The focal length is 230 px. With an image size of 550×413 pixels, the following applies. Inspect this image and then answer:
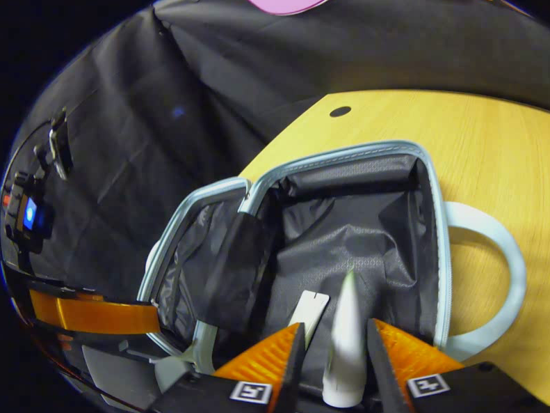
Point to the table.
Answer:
(546, 181)

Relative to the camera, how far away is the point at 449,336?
0.401 ft

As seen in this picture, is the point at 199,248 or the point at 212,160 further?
the point at 212,160

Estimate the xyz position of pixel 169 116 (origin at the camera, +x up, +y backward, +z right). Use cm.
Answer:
(35.1, -64.6, -38.4)

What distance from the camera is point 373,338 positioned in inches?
3.84

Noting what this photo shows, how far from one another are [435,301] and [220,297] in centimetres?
20.7

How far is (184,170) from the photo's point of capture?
2.595ft

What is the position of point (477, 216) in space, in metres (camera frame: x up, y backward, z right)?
(-0.004, -0.136, 0.176)

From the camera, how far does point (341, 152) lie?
24.6 cm

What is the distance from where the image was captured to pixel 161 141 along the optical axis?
69.5 centimetres

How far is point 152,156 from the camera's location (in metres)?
0.714

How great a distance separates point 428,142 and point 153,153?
823 mm

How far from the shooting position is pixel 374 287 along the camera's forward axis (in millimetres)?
190

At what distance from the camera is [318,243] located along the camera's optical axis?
0.257 meters

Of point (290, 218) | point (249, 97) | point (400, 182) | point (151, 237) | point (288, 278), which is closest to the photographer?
point (400, 182)

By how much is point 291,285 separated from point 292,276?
0.013 meters

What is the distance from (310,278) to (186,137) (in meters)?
0.689

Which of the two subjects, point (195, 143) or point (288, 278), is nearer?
point (288, 278)
